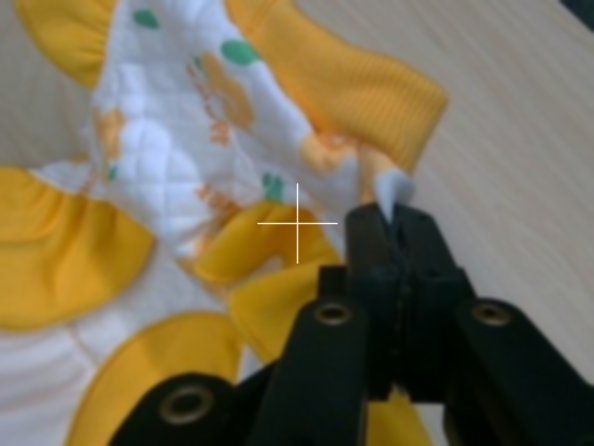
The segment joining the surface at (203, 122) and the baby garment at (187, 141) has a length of 0.4 inches.
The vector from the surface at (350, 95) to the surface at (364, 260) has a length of 1.4 inches.
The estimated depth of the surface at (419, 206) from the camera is 10.6 inches.
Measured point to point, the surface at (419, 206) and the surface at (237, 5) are 7.5 inches apart.
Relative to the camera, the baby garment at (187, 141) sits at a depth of 5.9 inches.
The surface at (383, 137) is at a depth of 3.6 inches.
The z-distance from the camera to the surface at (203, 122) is 5.7 inches.
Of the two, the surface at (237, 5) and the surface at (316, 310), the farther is the surface at (237, 5).
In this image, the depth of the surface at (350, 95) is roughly 3.6 inches.
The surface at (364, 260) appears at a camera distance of 3.1 inches.
